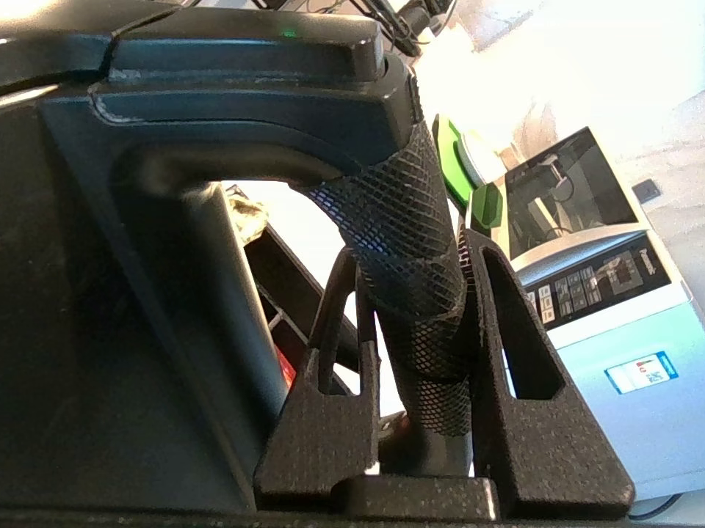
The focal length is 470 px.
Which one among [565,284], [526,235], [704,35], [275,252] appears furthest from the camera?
[704,35]

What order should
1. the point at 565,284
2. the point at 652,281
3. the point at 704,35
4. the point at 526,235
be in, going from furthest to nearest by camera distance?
the point at 704,35, the point at 526,235, the point at 565,284, the point at 652,281

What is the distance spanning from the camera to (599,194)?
0.628m

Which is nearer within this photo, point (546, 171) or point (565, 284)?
point (565, 284)

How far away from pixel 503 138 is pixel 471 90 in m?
0.170

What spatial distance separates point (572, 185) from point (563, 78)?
79.2 centimetres

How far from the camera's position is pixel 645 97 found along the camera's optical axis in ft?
4.144

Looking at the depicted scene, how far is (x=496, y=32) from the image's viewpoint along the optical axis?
1.568m

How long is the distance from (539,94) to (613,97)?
8.01 inches

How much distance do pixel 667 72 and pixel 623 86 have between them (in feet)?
0.362

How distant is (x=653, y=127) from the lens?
125.8 cm

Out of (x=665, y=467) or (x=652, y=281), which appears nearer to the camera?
(x=652, y=281)

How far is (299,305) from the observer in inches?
13.15

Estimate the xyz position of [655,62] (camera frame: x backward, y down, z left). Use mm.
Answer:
(-1219, -544, -816)

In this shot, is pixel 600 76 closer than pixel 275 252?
No

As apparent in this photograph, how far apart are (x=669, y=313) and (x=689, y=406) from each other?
0.135m

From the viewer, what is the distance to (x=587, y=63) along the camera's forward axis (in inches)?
50.31

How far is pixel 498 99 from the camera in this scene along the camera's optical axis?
1.405m

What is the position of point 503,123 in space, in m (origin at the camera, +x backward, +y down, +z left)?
(-1.431, -0.432, -0.466)

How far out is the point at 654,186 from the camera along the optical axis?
3.583ft

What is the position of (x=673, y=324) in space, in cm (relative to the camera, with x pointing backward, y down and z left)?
(-45.7, 6.2, -32.6)

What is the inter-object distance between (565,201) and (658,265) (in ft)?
0.785

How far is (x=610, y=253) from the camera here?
521 mm
